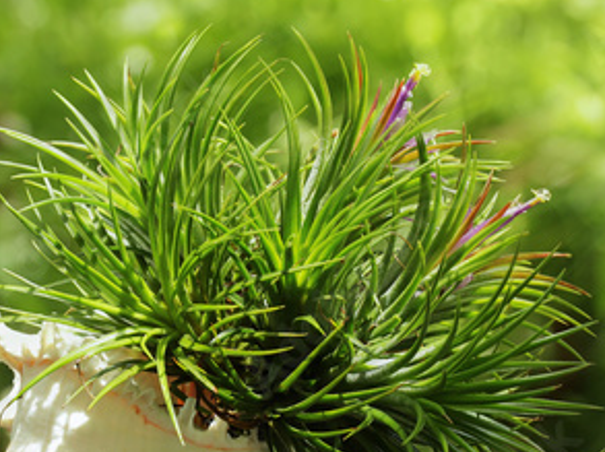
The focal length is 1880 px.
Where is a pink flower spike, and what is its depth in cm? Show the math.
Pixel: (401, 100)
Opposite edges: (378, 135), (424, 65)
Size in pixels = √((424 - 378)² + (135 - 65)²) = 84 px
True size ≈ 2.5 cm
Distance from the camera = focal length · true size / size in pixels = 1880 · 2.5 / 84 = 56.0 cm
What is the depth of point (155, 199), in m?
0.520
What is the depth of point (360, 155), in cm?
54.3
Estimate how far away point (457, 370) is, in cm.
52.5
